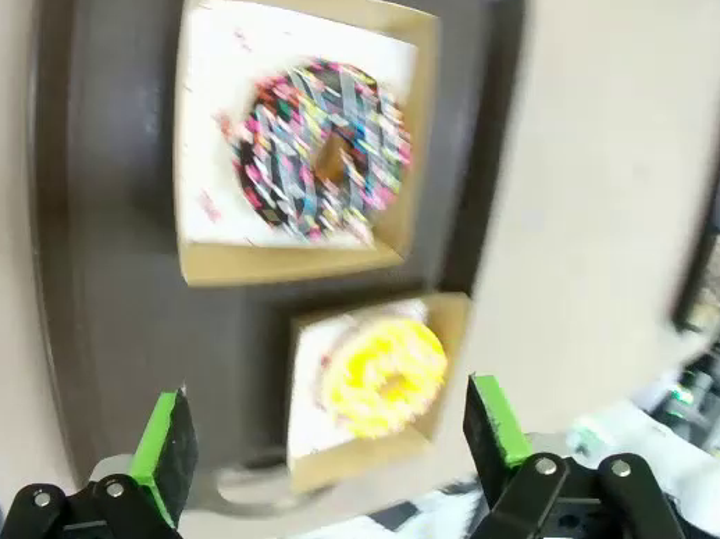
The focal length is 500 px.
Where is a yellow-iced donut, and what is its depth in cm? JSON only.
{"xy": [384, 377], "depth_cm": 33.4}
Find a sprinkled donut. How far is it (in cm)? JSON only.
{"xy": [323, 99], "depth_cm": 23.7}
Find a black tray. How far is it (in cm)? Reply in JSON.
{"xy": [131, 332], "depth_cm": 28.0}
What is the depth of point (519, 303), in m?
0.43
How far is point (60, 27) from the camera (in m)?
0.20
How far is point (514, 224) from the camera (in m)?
0.39
